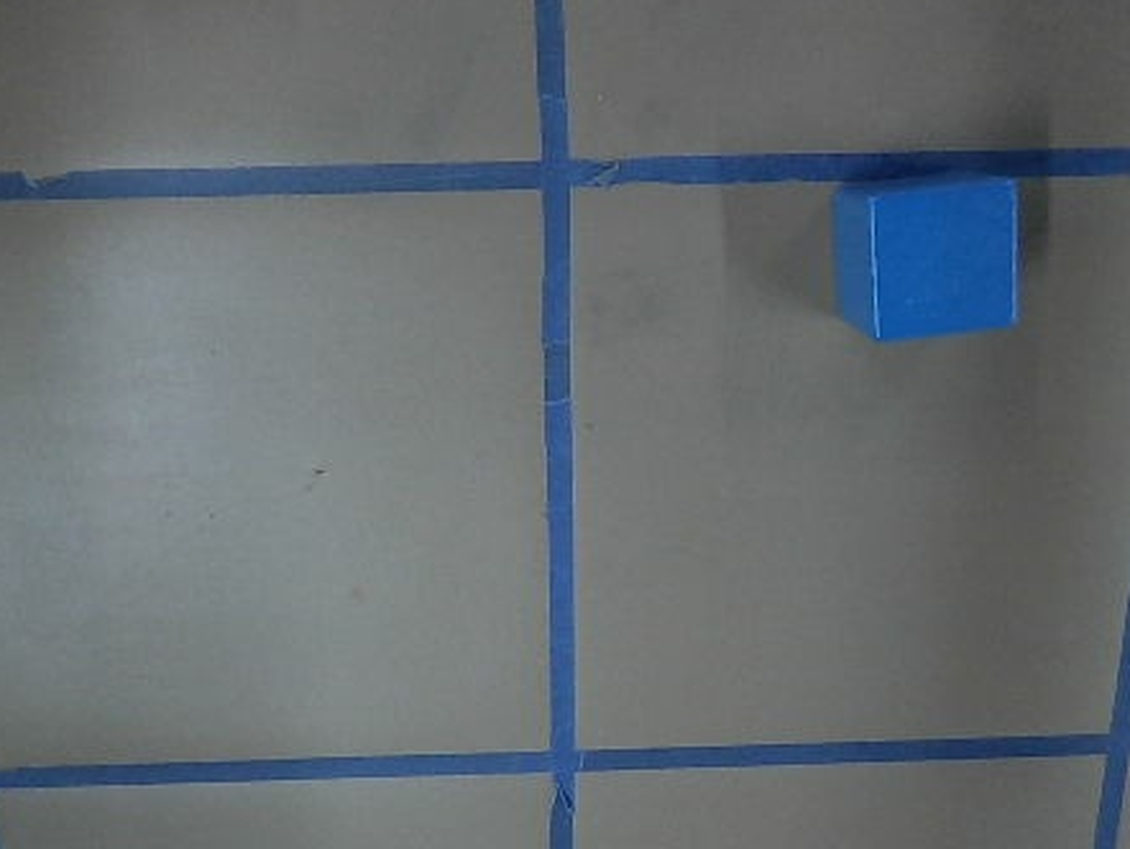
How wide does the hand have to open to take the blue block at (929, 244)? 6.0 centimetres or so.
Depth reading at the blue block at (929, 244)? I'd estimate 39.1 centimetres.
